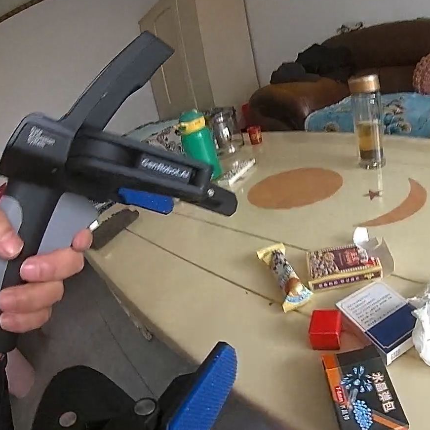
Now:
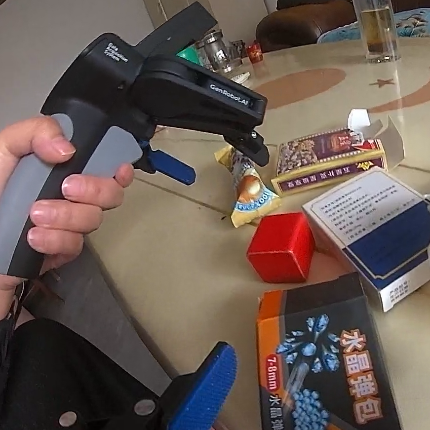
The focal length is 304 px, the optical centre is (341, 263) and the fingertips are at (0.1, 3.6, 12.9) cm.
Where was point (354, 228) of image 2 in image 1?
[369, 320]
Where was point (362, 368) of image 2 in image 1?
[383, 389]
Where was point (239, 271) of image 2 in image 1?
[293, 342]
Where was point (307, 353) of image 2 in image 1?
[355, 384]
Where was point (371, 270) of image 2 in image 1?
[381, 343]
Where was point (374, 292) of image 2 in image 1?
[383, 354]
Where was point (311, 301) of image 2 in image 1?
[353, 359]
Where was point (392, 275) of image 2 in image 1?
[392, 346]
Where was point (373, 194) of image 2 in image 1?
[378, 299]
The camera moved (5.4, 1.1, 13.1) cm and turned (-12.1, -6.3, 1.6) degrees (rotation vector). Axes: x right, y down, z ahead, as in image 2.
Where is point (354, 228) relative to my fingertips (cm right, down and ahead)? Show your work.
Match in image 1: (369, 320)
Lens distortion: small
Corrected for the turn = (369, 320) rotated by (12.1, 6.3, -1.6) degrees = (403, 254)
Disparity in x = 403 - 354 = 49 px
Pixels from centre = 403 - 341 = 62 px
Depth = (focal length * move right - pixels from centre * move ahead) / disparity = (304 * 5.4 - 62 * 13.1) / 49 = (1641.6 - 812.2) / 49 = 829.4 / 49 = 16.9 cm
Right of the camera = (x - centre x) * depth / focal length = (354 - 341) * 16.9 / 304 = 0.7 cm
Down from the camera = (y - centre y) * depth / focal length = (228 - 263) * 16.9 / 304 = -1.9 cm
From the fingertips = (right, down, depth) - fingertips = (0.7, -1.9, 16.9) - (0.1, 3.6, 12.9) = (0.6, -5.5, 4.0) cm
Would the fingertips close on that exact spot? no
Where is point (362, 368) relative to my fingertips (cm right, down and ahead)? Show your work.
Match in image 1: (383, 389)
Lens distortion: too large to triangulate
Depth: about 10.8 cm
Right of the camera: about 0.8 cm
Down from the camera: about 3.9 cm
From the fingertips = (right, down, depth) - fingertips = (0.8, 3.9, 10.8) - (0.1, 3.6, 12.9) = (0.7, 0.3, -2.1) cm
Would the fingertips close on that exact spot? yes
